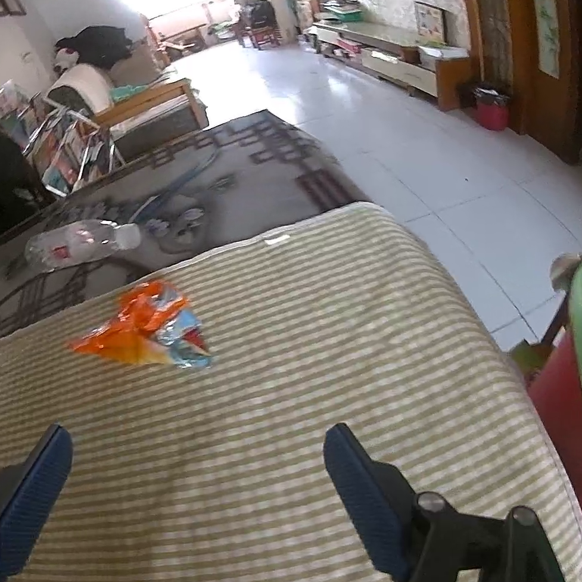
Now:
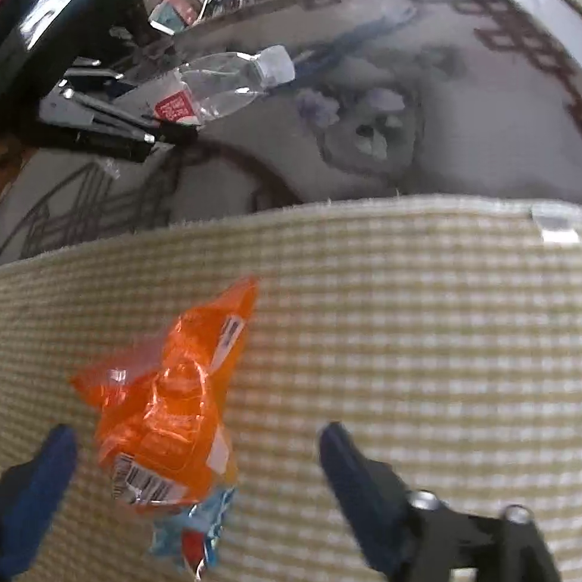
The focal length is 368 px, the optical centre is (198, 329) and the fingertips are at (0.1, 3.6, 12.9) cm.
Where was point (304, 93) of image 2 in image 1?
[150, 221]
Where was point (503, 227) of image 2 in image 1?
[249, 249]
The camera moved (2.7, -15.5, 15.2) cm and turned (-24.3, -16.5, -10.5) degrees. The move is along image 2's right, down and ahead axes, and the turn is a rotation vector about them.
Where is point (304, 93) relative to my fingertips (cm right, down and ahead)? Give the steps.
Match in image 1: (150, 221)
Lens distortion: too large to triangulate
Depth by eye ≈ 22.3 cm
Right of the camera ≈ 7.8 cm
Down from the camera ≈ -17.5 cm
Offset = (right, down, depth) - fingertips = (7.8, -17.5, 22.3) - (0.1, 3.6, 12.9) = (7.7, -21.1, 9.4) cm
Would the fingertips close on that exact spot? no
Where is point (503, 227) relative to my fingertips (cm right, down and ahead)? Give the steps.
Match in image 1: (249, 249)
Lens distortion: too large to triangulate
Depth by eye ≈ 12.7 cm
Right of the camera ≈ 14.8 cm
Down from the camera ≈ -4.9 cm
Offset = (right, down, depth) - fingertips = (14.8, -4.9, 12.7) - (0.1, 3.6, 12.9) = (14.7, -8.5, -0.2) cm
Would the fingertips close on that exact spot? no
